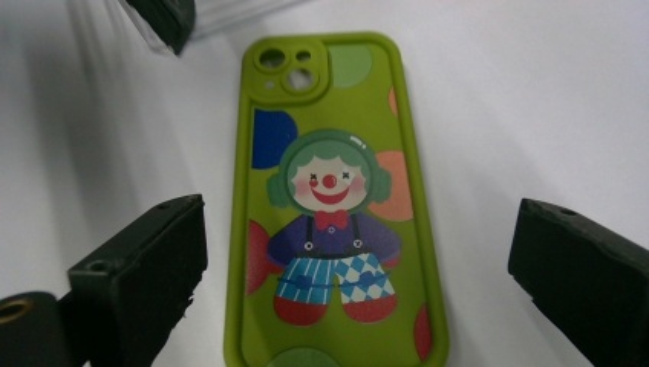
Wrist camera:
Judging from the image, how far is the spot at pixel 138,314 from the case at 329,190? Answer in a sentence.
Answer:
The segment joining the spot at pixel 138,314 and the case at 329,190 has a length of 3.2 inches.
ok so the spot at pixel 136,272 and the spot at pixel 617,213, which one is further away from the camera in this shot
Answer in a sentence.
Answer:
Comparing the spot at pixel 617,213 and the spot at pixel 136,272, the more distant object is the spot at pixel 617,213.
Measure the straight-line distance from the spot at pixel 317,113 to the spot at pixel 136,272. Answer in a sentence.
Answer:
As the crow flies, the spot at pixel 317,113 to the spot at pixel 136,272 is 4.0 inches.
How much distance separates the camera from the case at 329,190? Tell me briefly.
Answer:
The case at 329,190 sits 5.2 inches from the camera.
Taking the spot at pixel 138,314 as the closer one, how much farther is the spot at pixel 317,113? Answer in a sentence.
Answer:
Relative to the spot at pixel 138,314, the spot at pixel 317,113 is further back by 3.3 inches.
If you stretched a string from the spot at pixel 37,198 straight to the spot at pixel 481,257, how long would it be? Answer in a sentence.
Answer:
The direct distance between the spot at pixel 37,198 and the spot at pixel 481,257 works out to 7.5 inches.
